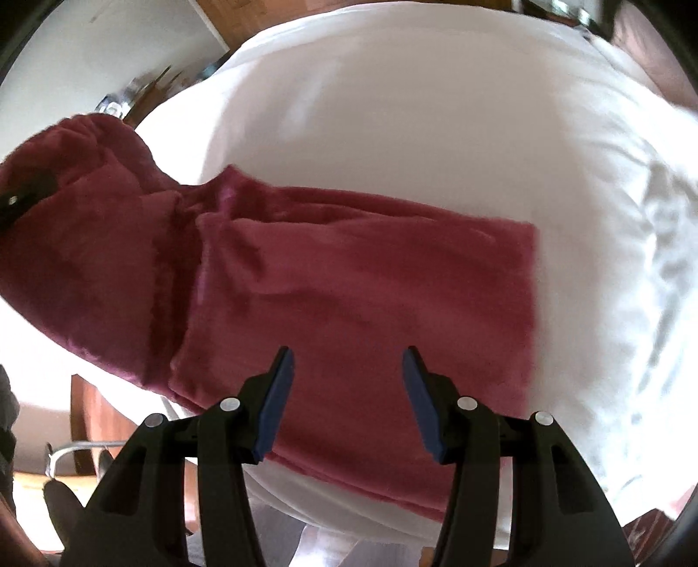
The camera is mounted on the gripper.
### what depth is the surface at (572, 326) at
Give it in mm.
Estimated at 159 millimetres.

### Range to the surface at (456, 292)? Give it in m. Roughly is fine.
0.17 metres.

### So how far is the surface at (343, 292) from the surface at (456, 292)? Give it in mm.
Straight line: 78 millimetres.

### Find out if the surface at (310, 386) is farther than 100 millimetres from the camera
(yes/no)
Yes

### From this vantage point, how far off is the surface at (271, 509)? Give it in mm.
Its depth is about 220 millimetres.

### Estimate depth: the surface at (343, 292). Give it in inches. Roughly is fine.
8 inches, roughly.

